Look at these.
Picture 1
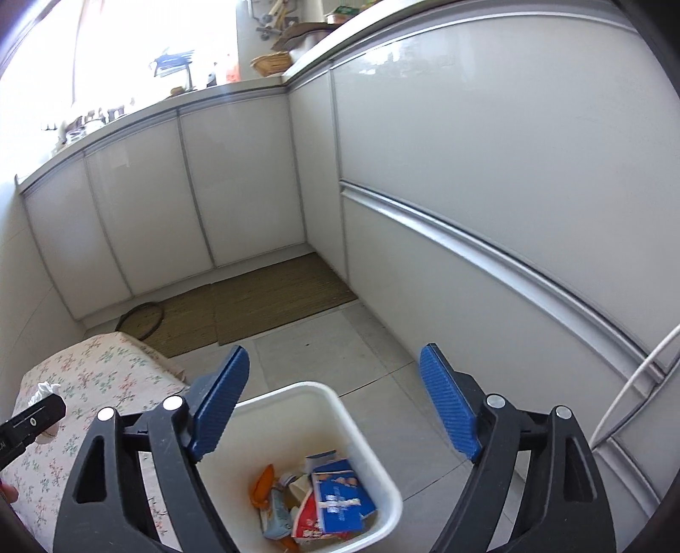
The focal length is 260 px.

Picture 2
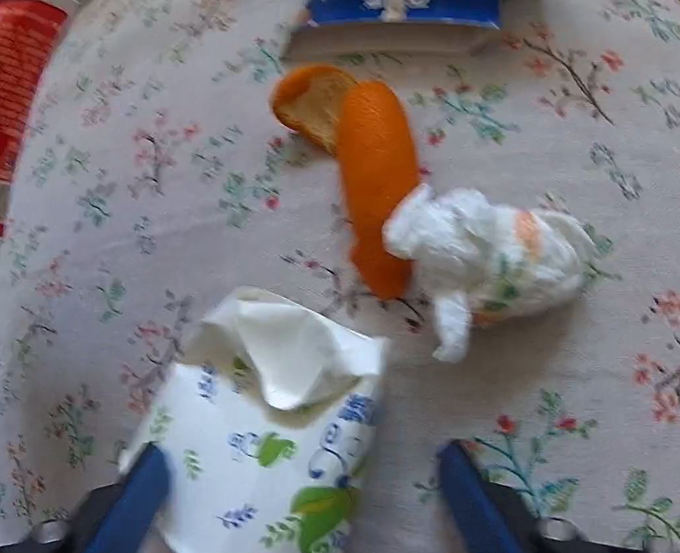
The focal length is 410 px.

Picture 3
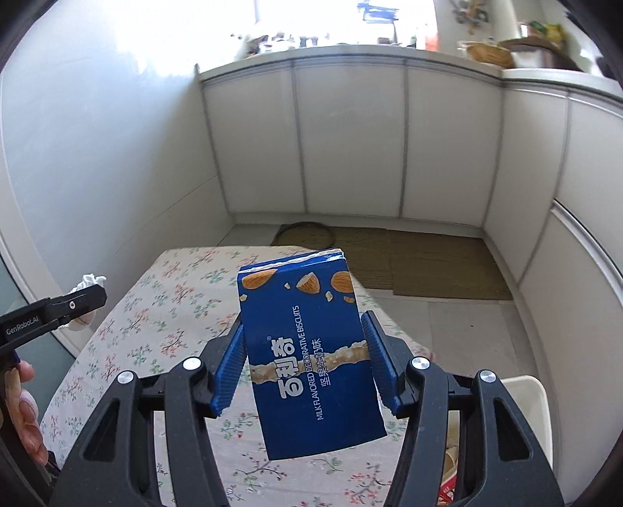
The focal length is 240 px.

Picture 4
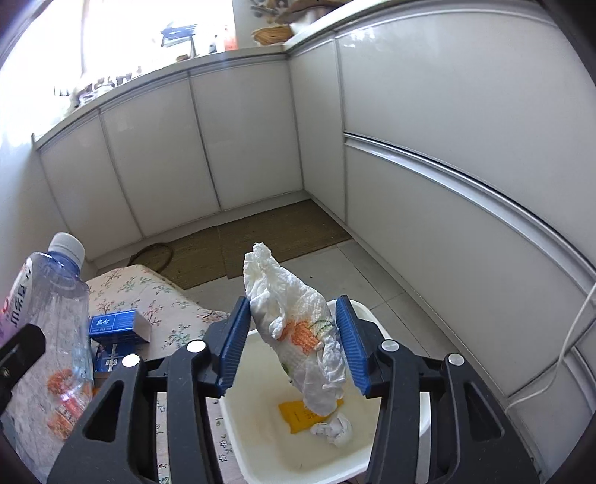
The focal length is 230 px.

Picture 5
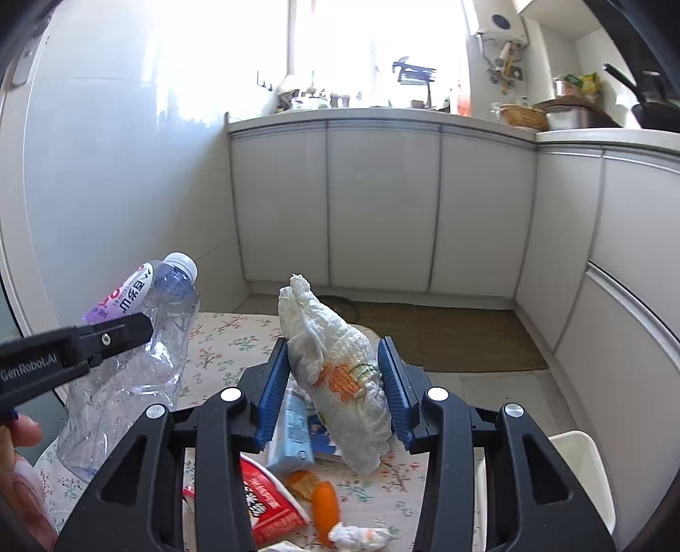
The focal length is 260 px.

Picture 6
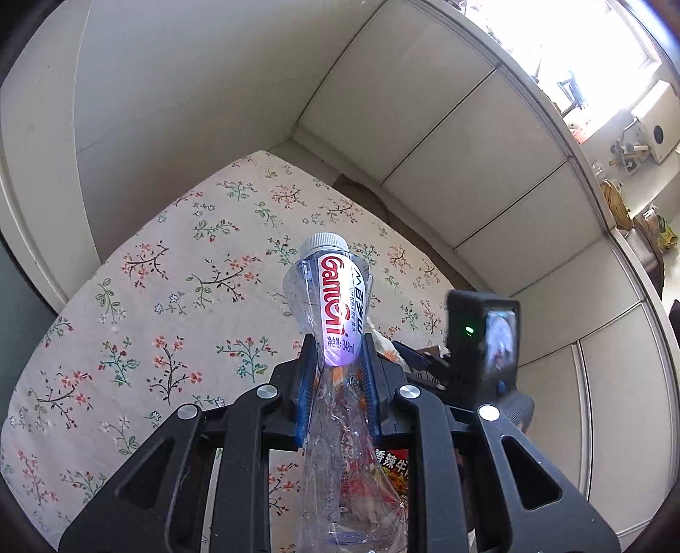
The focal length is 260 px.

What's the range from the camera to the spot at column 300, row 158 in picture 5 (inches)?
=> ~34.4 inches
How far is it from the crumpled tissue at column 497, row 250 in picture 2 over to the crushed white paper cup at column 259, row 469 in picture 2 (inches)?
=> ~3.2 inches
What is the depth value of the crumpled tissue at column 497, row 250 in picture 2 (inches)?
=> ~3.9 inches
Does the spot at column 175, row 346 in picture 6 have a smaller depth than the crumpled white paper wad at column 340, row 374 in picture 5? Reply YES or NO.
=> NO
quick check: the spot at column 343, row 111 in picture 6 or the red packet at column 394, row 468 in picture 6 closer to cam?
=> The red packet at column 394, row 468 in picture 6
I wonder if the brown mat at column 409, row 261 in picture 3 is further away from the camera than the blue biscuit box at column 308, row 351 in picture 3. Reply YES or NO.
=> YES
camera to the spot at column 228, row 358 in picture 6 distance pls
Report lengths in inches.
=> ~8.6 inches
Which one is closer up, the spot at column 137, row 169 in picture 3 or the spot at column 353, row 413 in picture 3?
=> The spot at column 353, row 413 in picture 3
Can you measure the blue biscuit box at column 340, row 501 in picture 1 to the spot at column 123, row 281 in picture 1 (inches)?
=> ~42.0 inches
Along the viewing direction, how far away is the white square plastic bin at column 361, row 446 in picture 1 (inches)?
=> ~9.6 inches
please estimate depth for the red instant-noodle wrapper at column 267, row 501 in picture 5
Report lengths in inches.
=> ~7.1 inches
